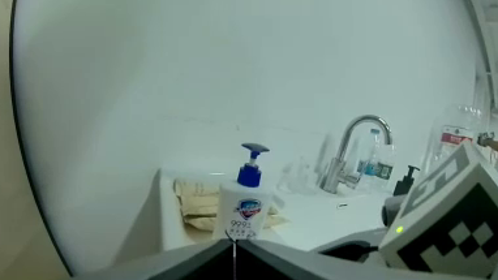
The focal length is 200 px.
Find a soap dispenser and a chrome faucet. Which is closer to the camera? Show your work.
Soap dispenser: at (244, 202), depth ≈ 25.0 cm
Chrome faucet: at (333, 176), depth ≈ 56.9 cm
Comparison: 25.0 < 56.9
Answer: soap dispenser
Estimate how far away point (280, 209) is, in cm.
44.4
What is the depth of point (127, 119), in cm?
40.1
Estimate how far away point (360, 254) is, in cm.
14.4
